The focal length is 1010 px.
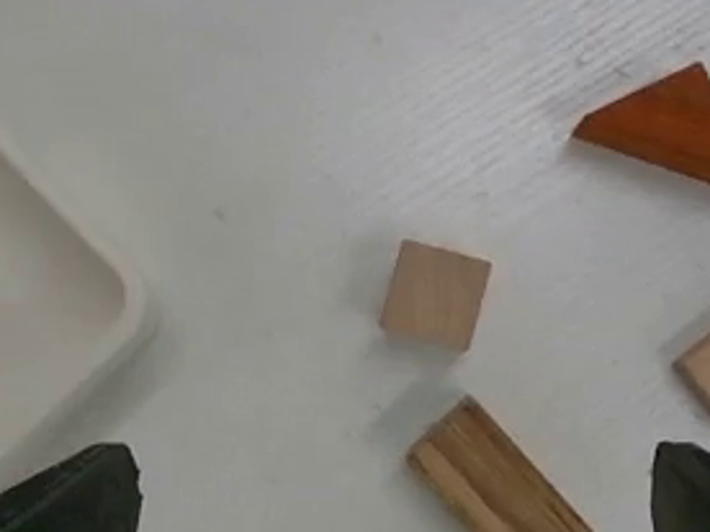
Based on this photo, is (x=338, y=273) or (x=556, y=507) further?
(x=338, y=273)

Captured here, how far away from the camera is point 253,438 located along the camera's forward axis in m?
0.348

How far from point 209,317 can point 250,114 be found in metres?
0.071

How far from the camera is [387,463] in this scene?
34.4 cm

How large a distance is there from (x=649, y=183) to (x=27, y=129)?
216mm

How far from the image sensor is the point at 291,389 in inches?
13.70

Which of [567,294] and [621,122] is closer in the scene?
[621,122]

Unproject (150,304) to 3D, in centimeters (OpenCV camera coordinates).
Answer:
(-7.0, 1.4, 35.3)

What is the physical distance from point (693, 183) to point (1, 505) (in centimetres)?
28.2

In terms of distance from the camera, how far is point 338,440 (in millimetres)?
346

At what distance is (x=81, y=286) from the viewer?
0.356 meters

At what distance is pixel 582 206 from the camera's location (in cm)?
34.6

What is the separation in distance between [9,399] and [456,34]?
200 mm

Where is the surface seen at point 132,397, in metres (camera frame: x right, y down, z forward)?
(-0.076, 0.046, 0.351)

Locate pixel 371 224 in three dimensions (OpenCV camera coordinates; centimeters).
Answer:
(0.6, -1.4, 35.0)

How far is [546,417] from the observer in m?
0.341

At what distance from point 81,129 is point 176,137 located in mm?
33

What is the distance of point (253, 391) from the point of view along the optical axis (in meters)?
0.349

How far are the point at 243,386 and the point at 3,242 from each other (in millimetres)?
97

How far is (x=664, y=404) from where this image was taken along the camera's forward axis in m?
0.339

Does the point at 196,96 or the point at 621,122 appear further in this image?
the point at 196,96
